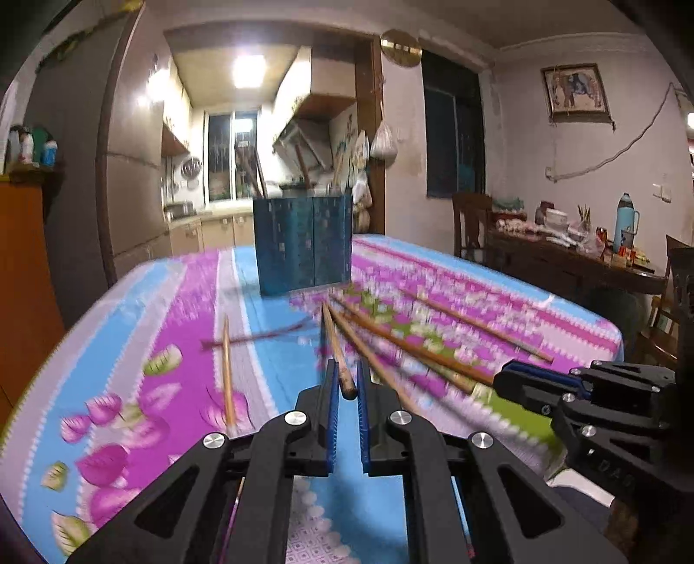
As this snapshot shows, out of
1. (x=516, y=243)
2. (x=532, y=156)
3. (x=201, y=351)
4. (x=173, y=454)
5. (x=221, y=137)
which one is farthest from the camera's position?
(x=221, y=137)

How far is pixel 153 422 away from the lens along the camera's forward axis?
138mm

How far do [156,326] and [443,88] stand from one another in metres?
2.411

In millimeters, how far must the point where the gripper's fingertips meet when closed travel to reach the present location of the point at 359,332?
143

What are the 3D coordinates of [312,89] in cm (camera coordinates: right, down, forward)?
(-23.2, -143.7, 145.1)

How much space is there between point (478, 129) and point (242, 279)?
249.9cm

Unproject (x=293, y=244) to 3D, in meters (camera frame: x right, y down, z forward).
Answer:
(-0.069, -0.067, 0.349)

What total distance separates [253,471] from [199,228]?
3146 mm

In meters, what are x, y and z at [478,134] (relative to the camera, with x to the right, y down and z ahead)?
(1.205, -1.466, 1.891)

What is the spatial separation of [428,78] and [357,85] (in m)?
0.593

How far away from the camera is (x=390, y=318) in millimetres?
302

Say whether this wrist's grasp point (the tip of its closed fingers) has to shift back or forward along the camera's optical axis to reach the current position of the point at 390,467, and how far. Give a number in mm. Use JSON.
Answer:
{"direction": "back", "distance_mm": 65}

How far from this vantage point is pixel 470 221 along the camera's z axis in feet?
6.343

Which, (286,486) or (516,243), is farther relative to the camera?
(516,243)

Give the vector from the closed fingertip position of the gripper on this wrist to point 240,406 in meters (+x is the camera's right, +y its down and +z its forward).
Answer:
(-0.075, 0.044, 0.038)

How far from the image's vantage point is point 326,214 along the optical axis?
35.3 cm

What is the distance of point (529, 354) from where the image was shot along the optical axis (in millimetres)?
218

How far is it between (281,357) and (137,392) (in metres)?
0.137

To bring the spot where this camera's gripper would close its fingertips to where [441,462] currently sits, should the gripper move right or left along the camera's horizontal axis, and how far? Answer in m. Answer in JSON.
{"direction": "right", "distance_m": 0.026}

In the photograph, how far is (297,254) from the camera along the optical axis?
35.6 cm

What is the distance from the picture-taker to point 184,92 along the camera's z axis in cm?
182.9

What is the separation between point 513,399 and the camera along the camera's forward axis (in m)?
0.120

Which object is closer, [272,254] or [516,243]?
[272,254]

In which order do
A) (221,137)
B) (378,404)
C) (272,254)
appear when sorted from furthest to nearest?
(221,137), (272,254), (378,404)

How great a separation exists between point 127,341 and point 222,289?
183mm

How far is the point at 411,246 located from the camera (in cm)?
71.2

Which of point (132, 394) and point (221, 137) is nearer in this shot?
point (132, 394)
